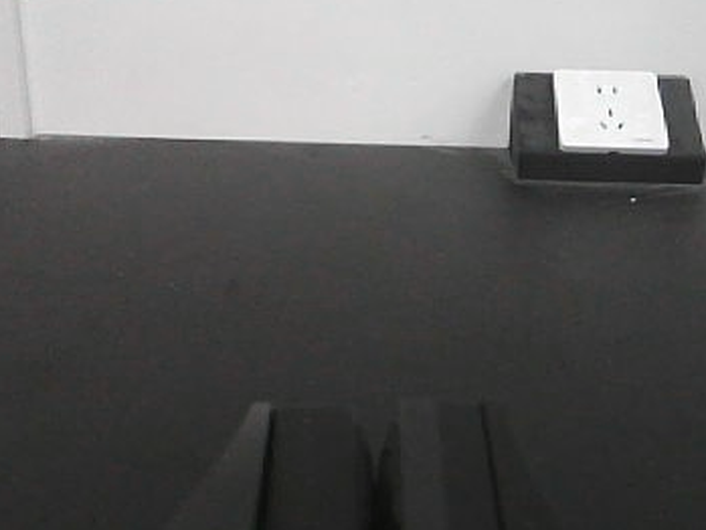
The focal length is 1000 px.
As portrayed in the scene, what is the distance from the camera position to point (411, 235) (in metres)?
0.66

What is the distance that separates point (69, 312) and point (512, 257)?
27.0 cm

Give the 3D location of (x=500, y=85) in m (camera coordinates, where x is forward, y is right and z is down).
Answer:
(0.825, 0.124, -0.150)

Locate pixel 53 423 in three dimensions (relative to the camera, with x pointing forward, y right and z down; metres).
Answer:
(0.456, -0.134, 0.071)

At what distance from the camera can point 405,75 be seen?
2.714 ft

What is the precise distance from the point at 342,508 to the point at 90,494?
33.6 cm

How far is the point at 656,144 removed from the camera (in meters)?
0.75

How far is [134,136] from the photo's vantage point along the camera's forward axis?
0.86 m

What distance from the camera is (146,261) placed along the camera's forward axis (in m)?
0.62

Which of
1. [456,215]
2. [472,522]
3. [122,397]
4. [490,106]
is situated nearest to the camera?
[472,522]

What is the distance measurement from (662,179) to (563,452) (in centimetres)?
37.7

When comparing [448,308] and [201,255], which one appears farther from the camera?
[201,255]

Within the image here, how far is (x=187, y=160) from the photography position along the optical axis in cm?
79.9

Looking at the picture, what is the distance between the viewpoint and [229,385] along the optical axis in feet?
1.59

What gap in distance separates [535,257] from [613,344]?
0.11 metres

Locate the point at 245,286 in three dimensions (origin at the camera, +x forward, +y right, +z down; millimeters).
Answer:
(589, -63, 12)

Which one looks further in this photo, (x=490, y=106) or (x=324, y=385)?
(x=490, y=106)

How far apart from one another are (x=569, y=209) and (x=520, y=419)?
283 mm

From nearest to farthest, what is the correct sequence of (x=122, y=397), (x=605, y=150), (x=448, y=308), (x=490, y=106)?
(x=122, y=397) → (x=448, y=308) → (x=605, y=150) → (x=490, y=106)

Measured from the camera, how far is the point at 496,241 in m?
0.66

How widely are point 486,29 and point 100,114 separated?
0.34 metres

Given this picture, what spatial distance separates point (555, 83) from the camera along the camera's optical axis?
796 millimetres
